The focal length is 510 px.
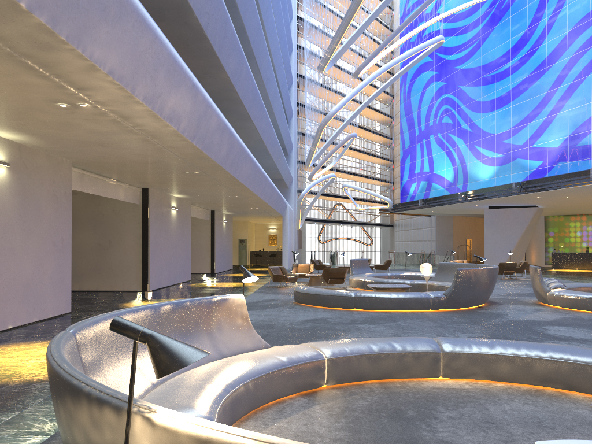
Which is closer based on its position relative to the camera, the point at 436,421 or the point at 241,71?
the point at 436,421

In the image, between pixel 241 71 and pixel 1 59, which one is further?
pixel 241 71

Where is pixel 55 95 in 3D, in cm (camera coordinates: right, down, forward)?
(-309, -185, 658)

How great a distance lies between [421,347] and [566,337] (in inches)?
163

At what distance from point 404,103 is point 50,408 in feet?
133

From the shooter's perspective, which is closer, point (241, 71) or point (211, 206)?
point (241, 71)

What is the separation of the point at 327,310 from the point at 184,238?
11027 mm

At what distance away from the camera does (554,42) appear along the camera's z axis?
84.3 ft

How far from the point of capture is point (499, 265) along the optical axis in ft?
75.0

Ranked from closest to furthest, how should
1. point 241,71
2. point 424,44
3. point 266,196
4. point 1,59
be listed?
point 1,59, point 241,71, point 266,196, point 424,44

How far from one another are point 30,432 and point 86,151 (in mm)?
7445

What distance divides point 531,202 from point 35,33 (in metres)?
31.2

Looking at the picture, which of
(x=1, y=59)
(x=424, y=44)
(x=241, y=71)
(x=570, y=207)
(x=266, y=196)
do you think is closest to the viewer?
(x=1, y=59)

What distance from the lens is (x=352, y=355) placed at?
216 inches

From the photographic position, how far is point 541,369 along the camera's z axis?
5.33 metres

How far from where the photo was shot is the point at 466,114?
33.1m

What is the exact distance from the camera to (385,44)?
2217cm

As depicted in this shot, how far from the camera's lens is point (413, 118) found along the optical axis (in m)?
40.1

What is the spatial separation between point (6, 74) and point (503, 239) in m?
32.1

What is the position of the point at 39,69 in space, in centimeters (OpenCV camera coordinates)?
(-282, -187, 564)

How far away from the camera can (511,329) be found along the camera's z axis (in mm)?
9213

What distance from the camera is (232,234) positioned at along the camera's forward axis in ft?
108

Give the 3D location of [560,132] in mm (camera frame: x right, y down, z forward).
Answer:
(13051, -5272, 25284)
